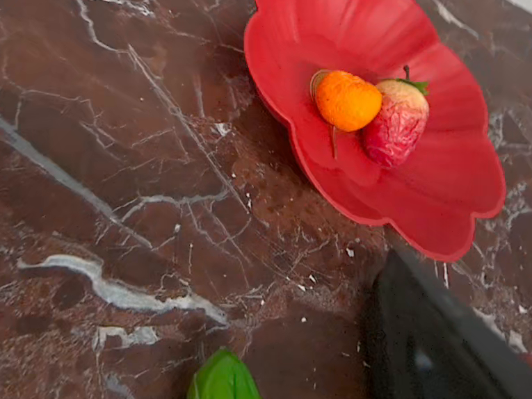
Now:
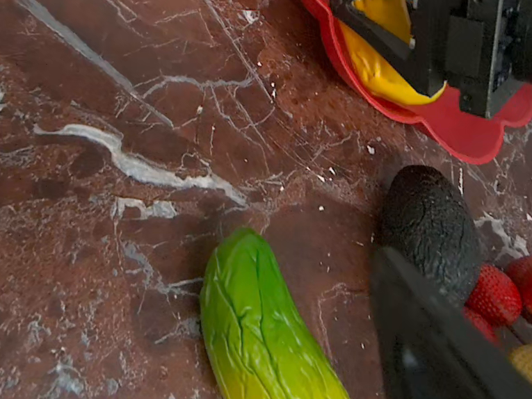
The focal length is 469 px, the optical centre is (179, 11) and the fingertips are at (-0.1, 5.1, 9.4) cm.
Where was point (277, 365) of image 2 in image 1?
out of view
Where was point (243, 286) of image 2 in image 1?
out of view
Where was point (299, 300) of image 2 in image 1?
out of view
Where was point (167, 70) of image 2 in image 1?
[144, 191]
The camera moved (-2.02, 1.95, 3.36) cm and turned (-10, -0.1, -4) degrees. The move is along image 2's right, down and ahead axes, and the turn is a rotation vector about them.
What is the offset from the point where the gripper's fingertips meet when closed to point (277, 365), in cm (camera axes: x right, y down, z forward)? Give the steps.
In image 1: out of view, so can't triangulate
Estimated depth ≈ 20.4 cm
Right of the camera ≈ 4.3 cm
Down from the camera ≈ 14.4 cm
From the fingertips = (right, down, depth) - fingertips = (4.3, 14.4, 20.4) - (-0.1, 5.1, 9.4) = (4.4, 9.3, 11.0) cm
Between the fingers? no
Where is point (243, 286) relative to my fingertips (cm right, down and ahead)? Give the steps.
In image 1: out of view, so can't triangulate
Estimated depth ≈ 21.7 cm
Right of the camera ≈ 2.9 cm
Down from the camera ≈ 11.9 cm
From the fingertips = (right, down, depth) - fingertips = (2.9, 11.9, 21.7) - (-0.1, 5.1, 9.4) = (3.0, 6.8, 12.3) cm
Between the fingers? no
